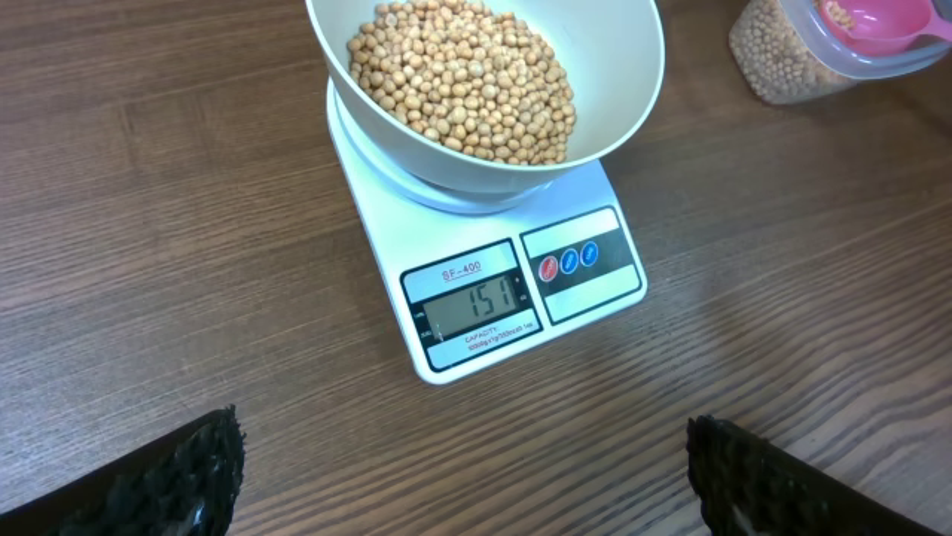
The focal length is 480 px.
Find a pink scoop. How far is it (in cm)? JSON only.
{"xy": [903, 23], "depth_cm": 35.5}
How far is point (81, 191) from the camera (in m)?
0.244
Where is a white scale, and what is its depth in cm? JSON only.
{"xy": [510, 267], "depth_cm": 27.1}
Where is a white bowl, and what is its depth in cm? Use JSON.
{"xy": [603, 36], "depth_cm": 26.4}
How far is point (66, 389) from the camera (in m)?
0.220
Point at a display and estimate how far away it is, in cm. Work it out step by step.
Pixel: (478, 304)
Opposite edges: (430, 323), (512, 290)
Span in the image = sqrt((512 - 430)^2 + (323 - 290)^2) = 88 px
True span: about 4.9 cm
Distance = focal length * true span / span in the image = 480 * 4.9 / 88 = 26.7 cm
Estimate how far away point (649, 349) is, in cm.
30.2
